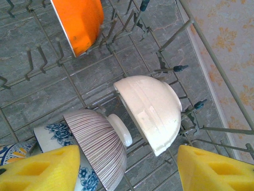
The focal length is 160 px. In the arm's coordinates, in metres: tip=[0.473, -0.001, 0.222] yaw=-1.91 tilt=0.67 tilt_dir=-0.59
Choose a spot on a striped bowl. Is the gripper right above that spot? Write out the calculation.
Striped bowl: pixel (99, 139)
Where the gripper would land: (115, 140)
Gap right in the image ≈ -0.016 m
Gap up in the image ≈ 0.001 m
Image right, in the arm's axes = (cos(yaw), sin(yaw)) = (cos(-1.91), sin(-1.91)) = (-0.333, -0.943)
Image up, in the arm's axes = (-sin(yaw), cos(yaw)) = (0.943, -0.333)
Move = gap right × image right + gap up × image up = -0.016 × (-0.333, -0.943) + 0.001 × (0.943, -0.333) = (0.006, 0.015) m
Target = tip + move = (0.473, -0.001) + (0.006, 0.015) = (0.479, 0.014) m
Distance to move = √(0.006² + 0.015²) = 0.016 m
Lined up (within 0.02 m)? 0.016 < 0.02, so yes
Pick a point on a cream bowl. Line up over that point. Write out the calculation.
Cream bowl: pixel (152, 112)
Where the gripper would land: (115, 140)
Gap right in the image ≈ 0.041 m
Gap up in the image ≈ 0.029 m
Image right, in the arm's axes = (cos(yaw), sin(yaw)) = (cos(-1.91), sin(-1.91)) = (-0.333, -0.943)
Image up, in the arm's axes = (-sin(yaw), cos(yaw)) = (0.943, -0.333)
Move = gap right × image right + gap up × image up = 0.041 × (-0.333, -0.943) + 0.029 × (0.943, -0.333) = (0.014, -0.048) m
Target = tip + move = (0.473, -0.001) + (0.014, -0.048) = (0.487, -0.049) m
Distance to move = √(0.014² + (-0.048)²) = 0.050 m
Lined up before the move (within 0.02 m)? 0.050 ≥ 0.02, so no
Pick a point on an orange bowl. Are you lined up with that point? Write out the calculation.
Orange bowl: pixel (79, 20)
Where the gripper would land: (115, 140)
Gap right in the image ≈ -0.043 m
Gap up in the image ≈ 0.132 m
Image right, in the arm's axes = (cos(yaw), sin(yaw)) = (cos(-1.91), sin(-1.91)) = (-0.333, -0.943)
Image up, in the arm's axes = (-sin(yaw), cos(yaw)) = (0.943, -0.333)
Move = gap right × image right + gap up × image up = -0.043 × (-0.333, -0.943) + 0.132 × (0.943, -0.333) = (0.139, -0.003) m
Target = tip + move = (0.473, -0.001) + (0.139, -0.003) = (0.612, -0.004) m
Distance to move = √(0.139² + (-0.003)²) = 0.139 m
Lined up (within 0.02 m)? 0.139 ≥ 0.02, so no
